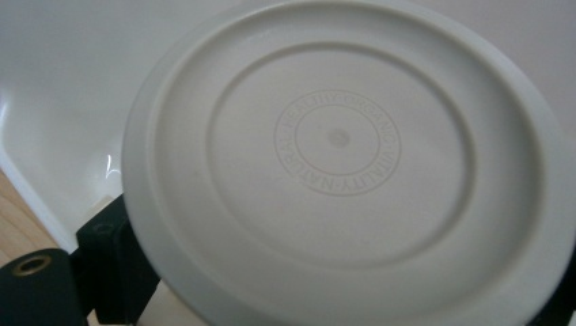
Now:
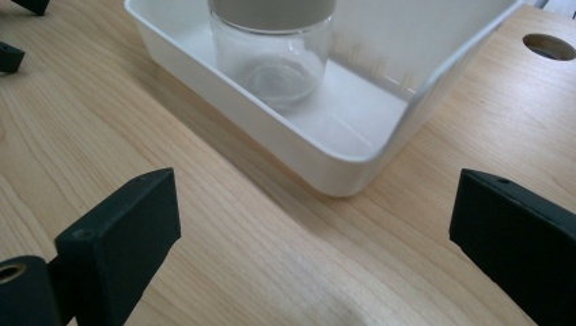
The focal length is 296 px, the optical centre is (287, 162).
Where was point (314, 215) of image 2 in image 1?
out of view
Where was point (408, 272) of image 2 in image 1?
out of view
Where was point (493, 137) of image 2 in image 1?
out of view
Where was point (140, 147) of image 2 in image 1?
out of view
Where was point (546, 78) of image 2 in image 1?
out of view
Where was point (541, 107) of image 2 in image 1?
out of view
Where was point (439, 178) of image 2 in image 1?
out of view
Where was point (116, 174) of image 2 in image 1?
out of view
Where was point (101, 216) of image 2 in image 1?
on the gripper
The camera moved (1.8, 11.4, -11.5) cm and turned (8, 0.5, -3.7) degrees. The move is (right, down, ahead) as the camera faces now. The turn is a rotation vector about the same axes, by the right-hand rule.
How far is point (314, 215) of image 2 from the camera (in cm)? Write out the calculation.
Same point in image 1: out of view, so can't triangulate
Depth ≈ 17.6 cm
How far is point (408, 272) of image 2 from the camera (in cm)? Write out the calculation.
Same point in image 1: out of view, so can't triangulate
Depth ≈ 15.8 cm
